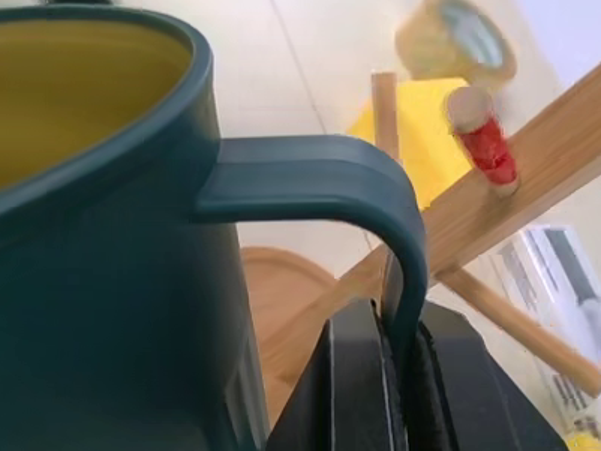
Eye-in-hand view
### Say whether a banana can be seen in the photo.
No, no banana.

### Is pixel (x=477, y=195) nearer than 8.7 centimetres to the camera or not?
no

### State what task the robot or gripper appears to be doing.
It appears to be hanging a mug on a wooden rack or taking it off.

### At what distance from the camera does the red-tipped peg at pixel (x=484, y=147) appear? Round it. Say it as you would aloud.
thirteen centimetres

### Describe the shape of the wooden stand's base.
Round, like a disc.

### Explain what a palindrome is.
A palindrome is a word or phrase that reads the same forwards and backwards, such as "level".

